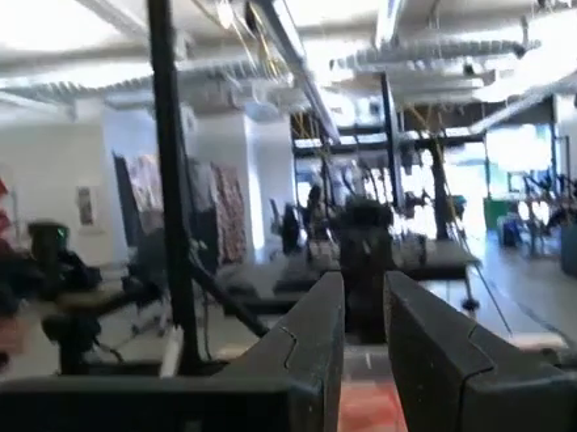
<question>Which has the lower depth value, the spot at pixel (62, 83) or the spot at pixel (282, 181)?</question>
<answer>the spot at pixel (62, 83)</answer>
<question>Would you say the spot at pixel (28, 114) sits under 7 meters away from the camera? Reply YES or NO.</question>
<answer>YES</answer>
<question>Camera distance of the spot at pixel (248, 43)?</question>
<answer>4.67 meters</answer>
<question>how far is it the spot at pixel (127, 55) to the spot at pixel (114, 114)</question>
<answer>0.63 meters</answer>
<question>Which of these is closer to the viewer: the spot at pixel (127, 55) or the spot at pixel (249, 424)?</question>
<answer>the spot at pixel (249, 424)</answer>
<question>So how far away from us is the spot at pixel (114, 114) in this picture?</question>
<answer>4.68 meters</answer>
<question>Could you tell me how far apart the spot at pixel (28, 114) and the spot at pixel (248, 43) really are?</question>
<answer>2.36 meters</answer>
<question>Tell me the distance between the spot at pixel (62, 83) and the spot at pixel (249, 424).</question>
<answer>5.17 meters</answer>
